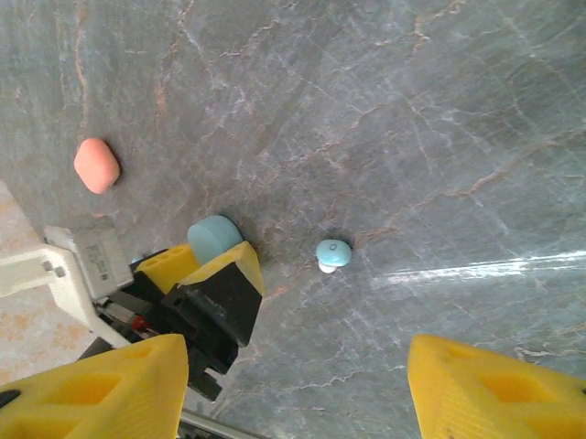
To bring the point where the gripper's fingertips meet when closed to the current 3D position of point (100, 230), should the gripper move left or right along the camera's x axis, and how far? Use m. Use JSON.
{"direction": "left", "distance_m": 0.103}

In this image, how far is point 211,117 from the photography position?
0.239 m

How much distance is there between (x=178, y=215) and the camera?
1.044 ft

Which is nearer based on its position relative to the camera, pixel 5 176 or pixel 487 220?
pixel 487 220

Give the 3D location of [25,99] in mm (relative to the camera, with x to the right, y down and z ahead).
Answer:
(-317, -137, 414)

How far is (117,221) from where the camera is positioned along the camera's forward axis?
15.86 inches

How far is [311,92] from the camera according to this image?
0.186 meters

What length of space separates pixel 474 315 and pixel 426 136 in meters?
0.097

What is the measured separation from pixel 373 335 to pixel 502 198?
0.411 ft

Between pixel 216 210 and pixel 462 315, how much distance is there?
0.185 metres

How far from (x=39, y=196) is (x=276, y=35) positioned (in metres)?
0.520

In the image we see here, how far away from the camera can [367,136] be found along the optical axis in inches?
7.00

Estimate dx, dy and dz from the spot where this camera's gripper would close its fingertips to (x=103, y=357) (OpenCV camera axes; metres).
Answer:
(-0.042, -0.005, -0.016)

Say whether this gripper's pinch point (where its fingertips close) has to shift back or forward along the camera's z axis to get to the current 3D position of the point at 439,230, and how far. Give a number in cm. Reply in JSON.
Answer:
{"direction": "forward", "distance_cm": 8.2}

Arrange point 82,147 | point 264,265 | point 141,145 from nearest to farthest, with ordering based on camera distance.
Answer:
point 264,265 < point 141,145 < point 82,147

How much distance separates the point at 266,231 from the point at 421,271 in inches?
4.33

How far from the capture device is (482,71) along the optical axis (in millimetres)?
138

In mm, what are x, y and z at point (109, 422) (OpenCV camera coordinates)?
(-30, 33, 57)

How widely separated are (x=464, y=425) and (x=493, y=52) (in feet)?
0.421

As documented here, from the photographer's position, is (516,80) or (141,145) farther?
(141,145)

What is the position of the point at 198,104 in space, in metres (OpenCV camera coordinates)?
(-0.067, -0.076, 0.241)

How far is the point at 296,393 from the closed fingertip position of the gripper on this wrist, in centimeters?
26.8

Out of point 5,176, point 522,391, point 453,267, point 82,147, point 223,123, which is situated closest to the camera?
point 522,391

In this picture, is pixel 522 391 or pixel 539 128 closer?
pixel 522 391

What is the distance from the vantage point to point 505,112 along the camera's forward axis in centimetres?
13.8

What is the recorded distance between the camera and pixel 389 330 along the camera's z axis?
225 millimetres

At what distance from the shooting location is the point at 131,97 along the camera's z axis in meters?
0.284
